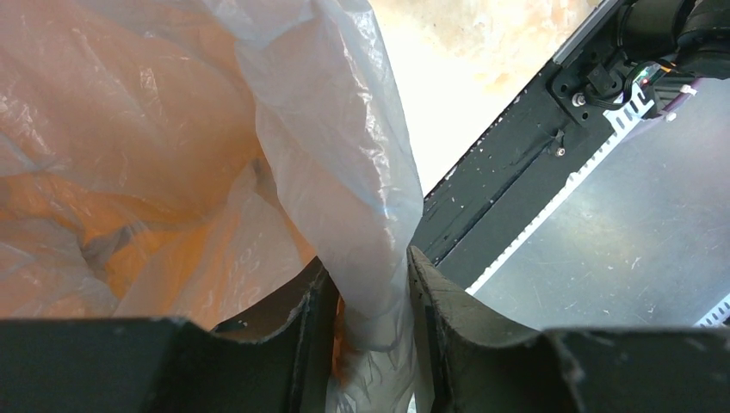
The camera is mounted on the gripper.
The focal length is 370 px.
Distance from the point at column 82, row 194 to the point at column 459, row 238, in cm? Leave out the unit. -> 36.0
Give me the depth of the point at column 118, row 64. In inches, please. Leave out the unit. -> 10.7
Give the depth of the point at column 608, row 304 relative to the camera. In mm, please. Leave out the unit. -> 480
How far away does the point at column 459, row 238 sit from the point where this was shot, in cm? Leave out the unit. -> 40.0
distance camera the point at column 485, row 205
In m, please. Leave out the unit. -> 0.393
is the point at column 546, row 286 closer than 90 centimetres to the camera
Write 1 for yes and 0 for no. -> 1
